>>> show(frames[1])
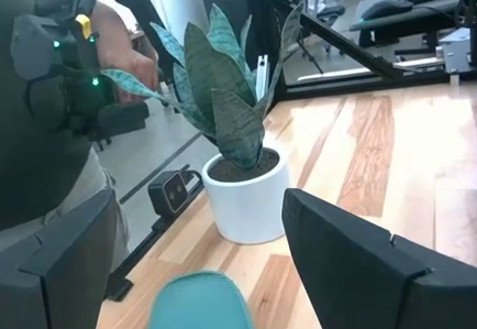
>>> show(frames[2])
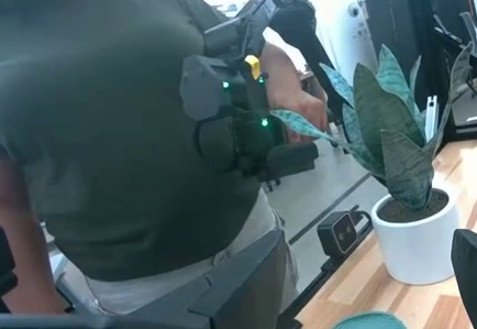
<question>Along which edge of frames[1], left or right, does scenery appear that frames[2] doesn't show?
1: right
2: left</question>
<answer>1</answer>
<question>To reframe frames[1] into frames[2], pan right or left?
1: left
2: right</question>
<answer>1</answer>
